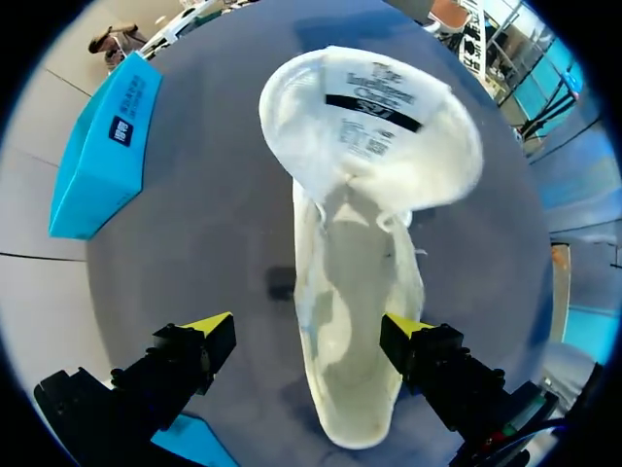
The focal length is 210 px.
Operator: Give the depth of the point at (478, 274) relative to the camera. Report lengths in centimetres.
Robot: 17.9 centimetres
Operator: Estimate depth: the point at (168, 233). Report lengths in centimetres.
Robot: 24.2 centimetres
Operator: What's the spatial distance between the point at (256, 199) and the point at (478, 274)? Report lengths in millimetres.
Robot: 278 millimetres
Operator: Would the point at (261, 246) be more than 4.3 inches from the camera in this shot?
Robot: Yes
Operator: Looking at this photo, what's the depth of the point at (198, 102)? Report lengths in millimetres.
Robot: 261 millimetres
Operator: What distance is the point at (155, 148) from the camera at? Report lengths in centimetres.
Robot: 26.7 centimetres
